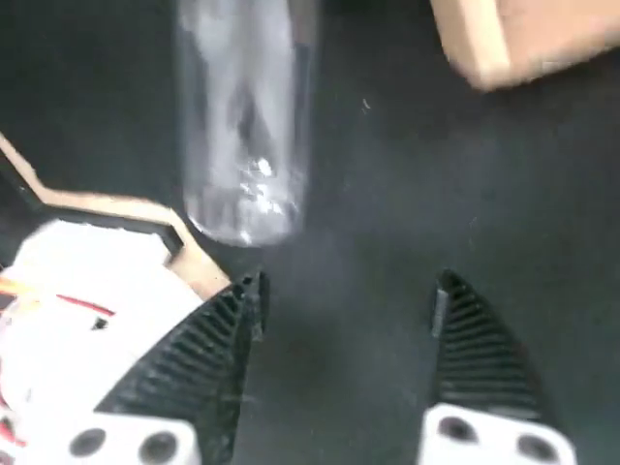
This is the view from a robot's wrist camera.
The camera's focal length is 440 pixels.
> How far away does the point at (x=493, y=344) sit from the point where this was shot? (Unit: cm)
9.8 centimetres.
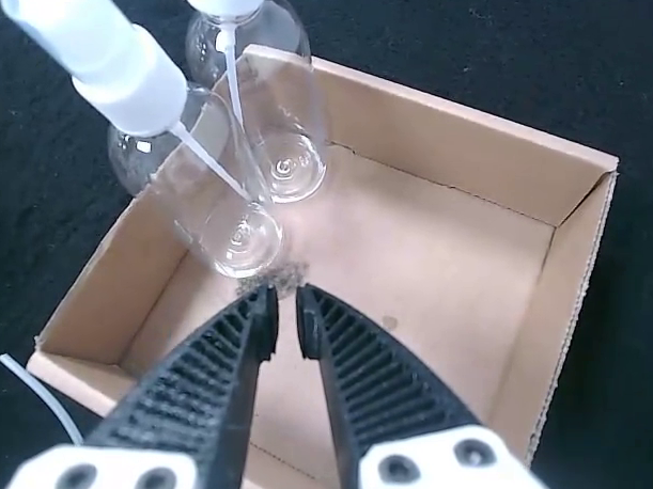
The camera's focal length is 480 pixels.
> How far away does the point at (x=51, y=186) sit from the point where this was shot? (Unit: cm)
24.9 centimetres.
